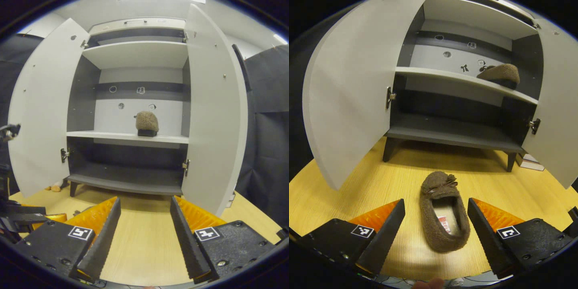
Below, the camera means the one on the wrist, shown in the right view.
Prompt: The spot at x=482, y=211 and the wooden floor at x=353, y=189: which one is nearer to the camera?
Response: The spot at x=482, y=211

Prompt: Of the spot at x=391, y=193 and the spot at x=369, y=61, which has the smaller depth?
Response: The spot at x=369, y=61

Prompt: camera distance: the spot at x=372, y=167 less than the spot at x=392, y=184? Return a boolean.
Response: False

